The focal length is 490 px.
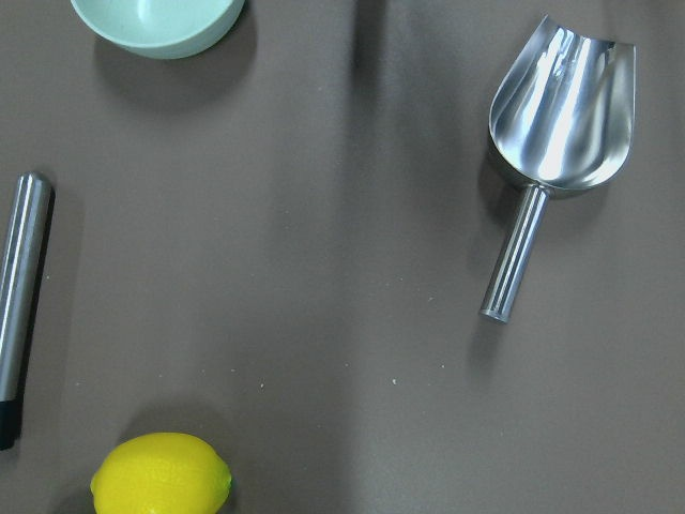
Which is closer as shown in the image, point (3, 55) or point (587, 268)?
point (587, 268)

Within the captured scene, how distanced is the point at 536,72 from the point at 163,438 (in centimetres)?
36.6

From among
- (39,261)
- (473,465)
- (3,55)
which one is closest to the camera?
(473,465)

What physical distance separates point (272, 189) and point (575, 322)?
0.24 m

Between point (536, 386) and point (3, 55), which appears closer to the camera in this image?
point (536, 386)

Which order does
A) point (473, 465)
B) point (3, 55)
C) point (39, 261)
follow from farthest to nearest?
point (3, 55) > point (39, 261) > point (473, 465)

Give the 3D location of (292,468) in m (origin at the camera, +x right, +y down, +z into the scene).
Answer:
(-0.037, 0.153, 0.356)

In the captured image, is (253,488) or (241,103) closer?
(253,488)

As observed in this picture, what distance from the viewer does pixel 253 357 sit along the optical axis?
1.206 ft

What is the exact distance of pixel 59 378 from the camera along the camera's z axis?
14.76 inches

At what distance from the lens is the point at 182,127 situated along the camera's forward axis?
393 millimetres

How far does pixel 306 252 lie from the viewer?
37.4 cm

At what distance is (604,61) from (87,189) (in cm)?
40.4

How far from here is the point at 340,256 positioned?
0.37 meters

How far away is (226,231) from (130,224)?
0.08 m

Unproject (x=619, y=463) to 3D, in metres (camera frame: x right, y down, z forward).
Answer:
(0.191, 0.144, 0.342)

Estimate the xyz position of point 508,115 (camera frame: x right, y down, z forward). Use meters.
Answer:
(0.116, -0.098, 0.346)

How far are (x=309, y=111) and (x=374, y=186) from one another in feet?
0.26

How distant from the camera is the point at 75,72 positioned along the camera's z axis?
0.41m

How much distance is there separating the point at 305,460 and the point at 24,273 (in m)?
0.25

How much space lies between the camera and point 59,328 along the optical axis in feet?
1.25

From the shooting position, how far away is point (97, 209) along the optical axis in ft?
1.28

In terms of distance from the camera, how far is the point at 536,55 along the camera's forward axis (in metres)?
0.36
